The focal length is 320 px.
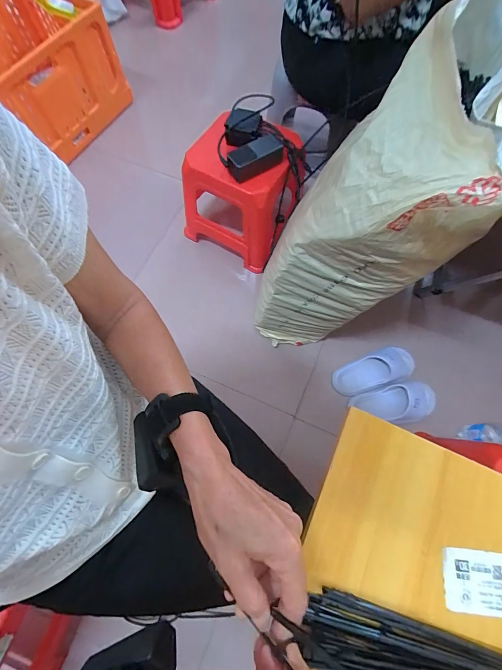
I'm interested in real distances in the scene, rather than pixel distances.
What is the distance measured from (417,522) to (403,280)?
0.387 metres

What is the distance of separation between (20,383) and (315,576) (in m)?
0.293

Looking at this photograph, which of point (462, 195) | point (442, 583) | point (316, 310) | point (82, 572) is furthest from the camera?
point (316, 310)

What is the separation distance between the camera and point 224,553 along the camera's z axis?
218 millimetres

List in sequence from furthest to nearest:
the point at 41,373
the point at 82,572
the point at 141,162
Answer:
the point at 141,162
the point at 82,572
the point at 41,373

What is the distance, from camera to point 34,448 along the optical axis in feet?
0.837

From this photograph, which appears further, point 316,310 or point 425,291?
point 425,291

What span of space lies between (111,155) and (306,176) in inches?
28.01

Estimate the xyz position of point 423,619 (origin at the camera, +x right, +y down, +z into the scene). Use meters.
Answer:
(0.151, 0.250, 0.279)

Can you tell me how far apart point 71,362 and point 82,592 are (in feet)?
1.044

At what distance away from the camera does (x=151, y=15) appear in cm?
111.2

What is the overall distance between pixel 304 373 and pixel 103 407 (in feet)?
1.951

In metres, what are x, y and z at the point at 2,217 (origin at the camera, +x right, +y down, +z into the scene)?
(-0.134, -0.063, 0.171)

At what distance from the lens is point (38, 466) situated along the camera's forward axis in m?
0.267

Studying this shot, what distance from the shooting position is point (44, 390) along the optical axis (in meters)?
0.244

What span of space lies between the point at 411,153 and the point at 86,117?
3.396 ft

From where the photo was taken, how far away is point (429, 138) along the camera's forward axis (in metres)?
0.421

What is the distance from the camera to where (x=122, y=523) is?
14.50 inches

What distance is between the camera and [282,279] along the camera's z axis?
682mm

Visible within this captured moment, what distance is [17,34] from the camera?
93.9 centimetres

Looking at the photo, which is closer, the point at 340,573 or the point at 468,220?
the point at 340,573

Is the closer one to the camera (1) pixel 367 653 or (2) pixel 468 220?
(1) pixel 367 653

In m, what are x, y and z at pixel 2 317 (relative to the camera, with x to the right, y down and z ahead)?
(-0.151, -0.011, 0.193)
